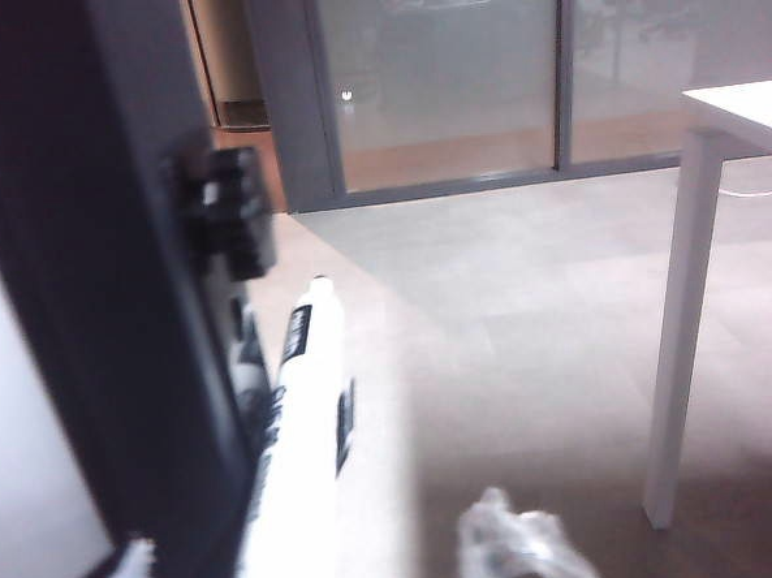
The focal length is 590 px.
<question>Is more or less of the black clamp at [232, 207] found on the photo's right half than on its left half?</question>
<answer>less</answer>
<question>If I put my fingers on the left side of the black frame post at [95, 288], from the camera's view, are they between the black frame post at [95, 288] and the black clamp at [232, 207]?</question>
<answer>no</answer>
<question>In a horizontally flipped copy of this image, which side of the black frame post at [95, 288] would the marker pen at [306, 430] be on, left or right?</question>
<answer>left</answer>
